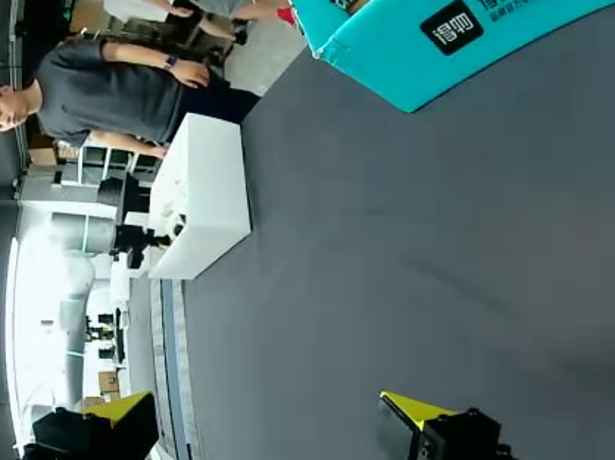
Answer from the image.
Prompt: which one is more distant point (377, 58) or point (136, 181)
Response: Point (136, 181) is more distant.

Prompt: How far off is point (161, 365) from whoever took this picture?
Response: 1.19 metres or so.

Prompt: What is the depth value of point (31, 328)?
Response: Point (31, 328) sits about 3.02 metres away.

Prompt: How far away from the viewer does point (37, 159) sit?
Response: 3.35 metres or so.

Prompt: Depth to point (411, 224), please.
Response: Point (411, 224) sits about 0.35 metres away.

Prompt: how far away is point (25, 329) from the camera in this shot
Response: Depth: 2.95 metres.

